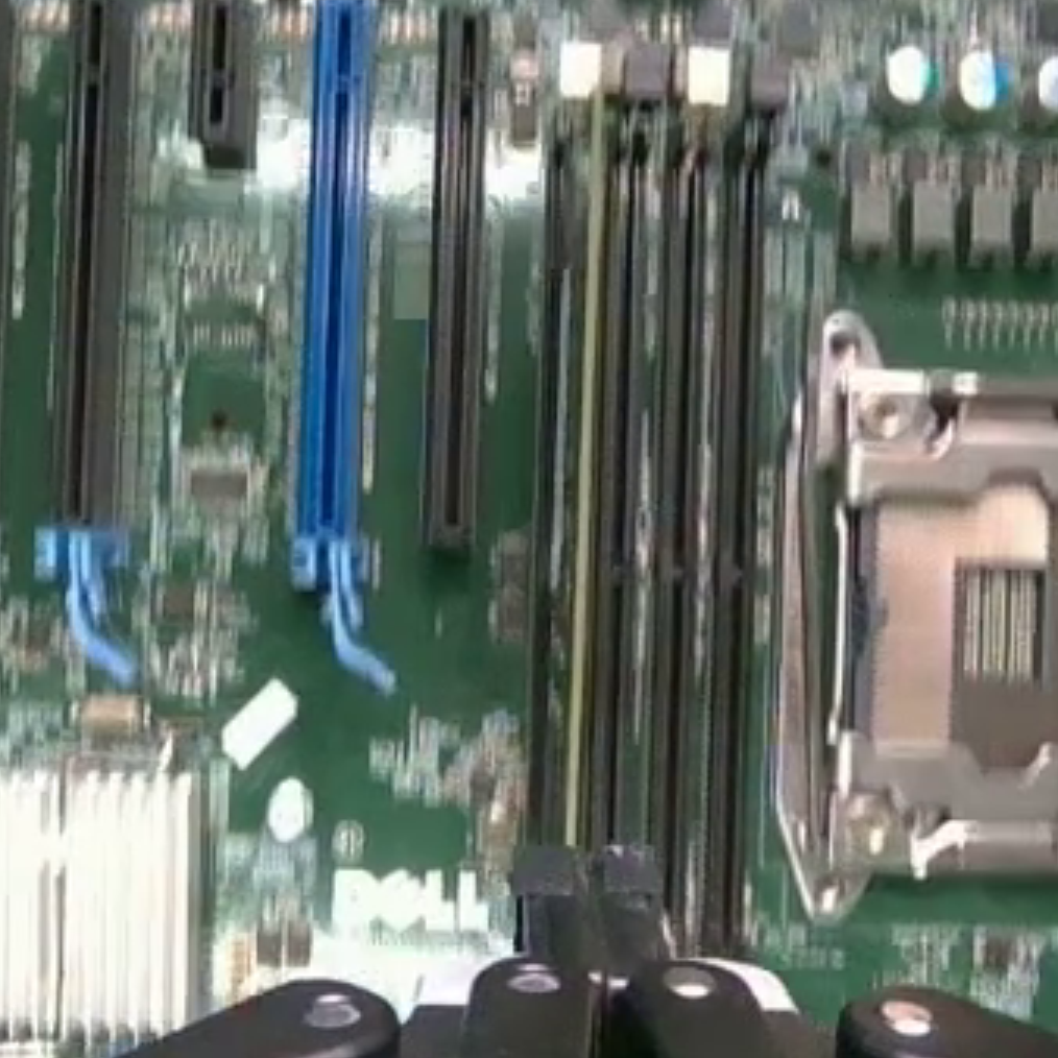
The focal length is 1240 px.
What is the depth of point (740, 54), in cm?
21.5
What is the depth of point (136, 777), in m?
0.205
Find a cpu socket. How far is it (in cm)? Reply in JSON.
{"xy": [993, 702], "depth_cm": 21.1}
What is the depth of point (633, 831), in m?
0.208
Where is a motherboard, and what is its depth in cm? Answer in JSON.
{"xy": [574, 283], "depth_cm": 21.1}
